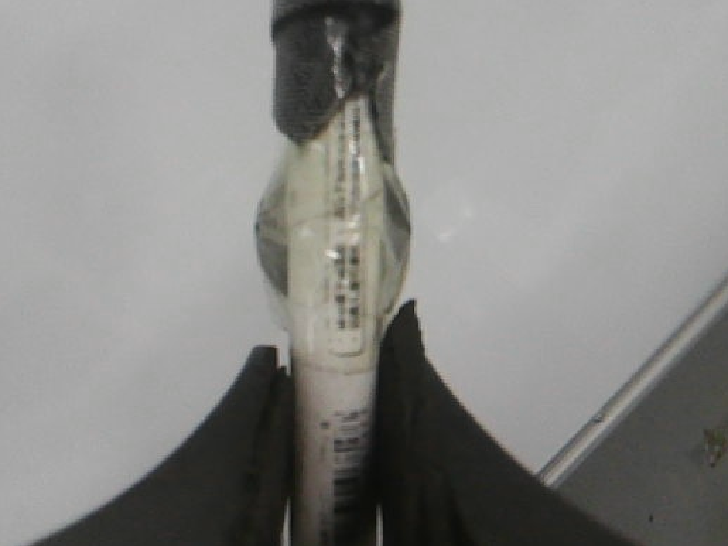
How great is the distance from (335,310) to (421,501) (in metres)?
0.031

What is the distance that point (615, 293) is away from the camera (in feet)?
1.195

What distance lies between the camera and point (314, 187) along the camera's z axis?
0.097 metres

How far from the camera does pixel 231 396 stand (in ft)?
0.339

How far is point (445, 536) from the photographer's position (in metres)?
0.074

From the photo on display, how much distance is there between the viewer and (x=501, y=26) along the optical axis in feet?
0.922

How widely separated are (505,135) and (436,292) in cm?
7.5

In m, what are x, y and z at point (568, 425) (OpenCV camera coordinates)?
(0.110, 0.081, 0.383)

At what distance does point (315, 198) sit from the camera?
0.097m

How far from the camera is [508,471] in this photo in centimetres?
8.5

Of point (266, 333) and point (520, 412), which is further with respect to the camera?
point (520, 412)

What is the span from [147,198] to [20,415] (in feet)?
0.286

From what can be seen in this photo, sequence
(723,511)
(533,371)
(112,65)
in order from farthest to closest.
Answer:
(723,511), (533,371), (112,65)

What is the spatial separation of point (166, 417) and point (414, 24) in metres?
0.179

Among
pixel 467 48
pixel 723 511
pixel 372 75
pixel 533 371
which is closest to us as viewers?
pixel 372 75

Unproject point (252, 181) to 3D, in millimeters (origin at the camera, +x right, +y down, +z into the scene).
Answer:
(-41, -34, 253)

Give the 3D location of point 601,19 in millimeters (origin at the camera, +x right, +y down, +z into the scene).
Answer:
(103, -111, 303)

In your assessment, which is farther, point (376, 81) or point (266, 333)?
point (266, 333)

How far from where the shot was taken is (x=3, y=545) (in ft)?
0.832

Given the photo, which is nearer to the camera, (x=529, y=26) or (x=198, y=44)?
(x=198, y=44)

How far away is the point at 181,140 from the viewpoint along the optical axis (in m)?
0.236

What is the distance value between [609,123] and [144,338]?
8.91 inches

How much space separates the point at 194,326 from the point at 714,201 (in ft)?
0.924
